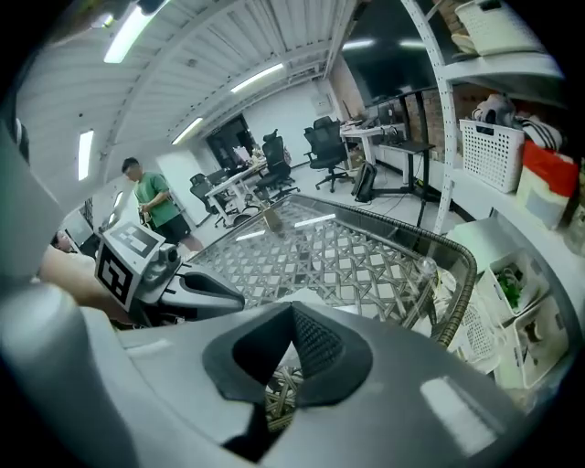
Which object lies further away from the lens, the surface at (240, 132) or the surface at (193, 186)? The surface at (240, 132).
Tell which is farther away: the surface at (372, 157) or the surface at (185, 274). The surface at (372, 157).
What's the distance from my viewpoint to the surface at (282, 259)? 0.3m.
